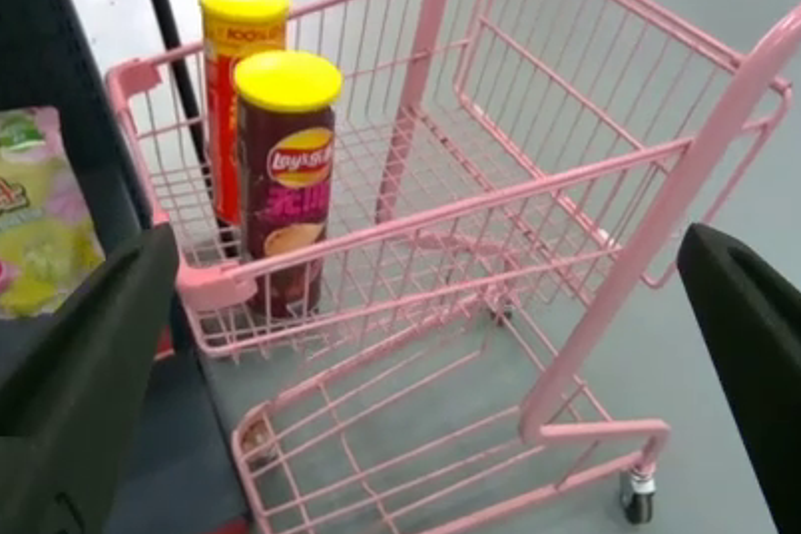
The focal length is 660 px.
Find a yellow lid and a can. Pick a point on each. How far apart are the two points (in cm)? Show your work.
Yellow lid: at (289, 80), depth ≈ 42.7 cm
Can: at (242, 2), depth ≈ 50.7 cm
Offset across the image ≈ 9.5 cm
Depth offset = 50.7 - 42.7 = 8.0 cm
Distance = √(offset across the image² + depth offset²) = √(9.5² + 8.0²) = 12.4 cm
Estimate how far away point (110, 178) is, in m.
0.849
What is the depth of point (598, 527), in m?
1.057
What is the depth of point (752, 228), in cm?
153.1
